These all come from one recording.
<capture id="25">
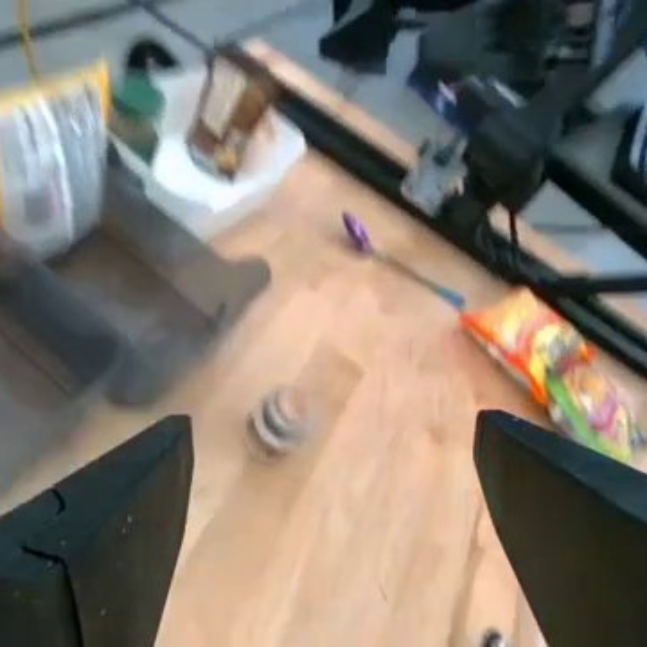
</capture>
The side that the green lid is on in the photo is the left.
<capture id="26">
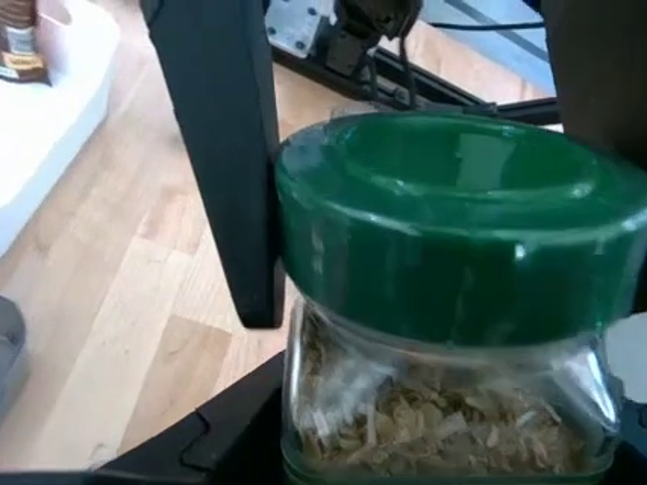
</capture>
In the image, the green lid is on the right.
